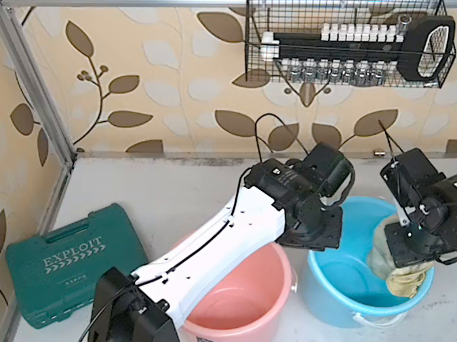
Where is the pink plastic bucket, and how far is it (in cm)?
(238, 322), 76.2 cm
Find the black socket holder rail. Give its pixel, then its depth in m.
(424, 45), 0.850 m
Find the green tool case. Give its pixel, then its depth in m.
(54, 274), 0.961 m
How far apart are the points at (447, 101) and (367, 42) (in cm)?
38.8
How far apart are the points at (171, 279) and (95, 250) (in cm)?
54.6
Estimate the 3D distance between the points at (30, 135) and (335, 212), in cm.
75.0
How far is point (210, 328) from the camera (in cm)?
75.4
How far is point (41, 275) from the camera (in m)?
0.961
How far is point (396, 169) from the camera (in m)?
0.686
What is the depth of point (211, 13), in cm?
98.2
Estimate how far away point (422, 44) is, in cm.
84.6
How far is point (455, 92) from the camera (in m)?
1.124
